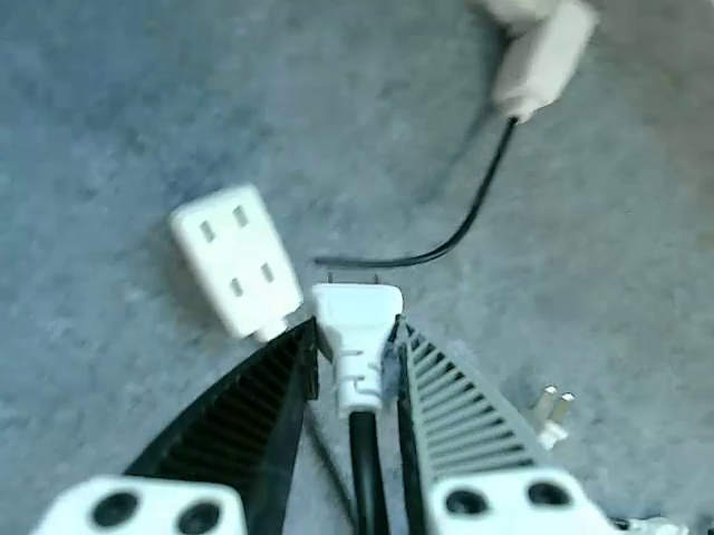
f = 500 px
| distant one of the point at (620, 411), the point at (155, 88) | the point at (620, 411) |
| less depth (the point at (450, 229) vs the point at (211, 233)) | the point at (211, 233) |
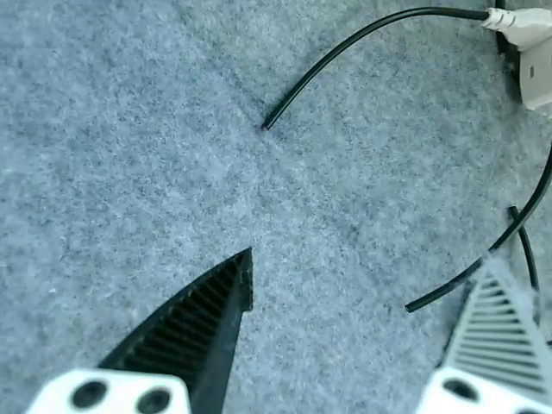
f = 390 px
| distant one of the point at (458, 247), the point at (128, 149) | the point at (458, 247) |
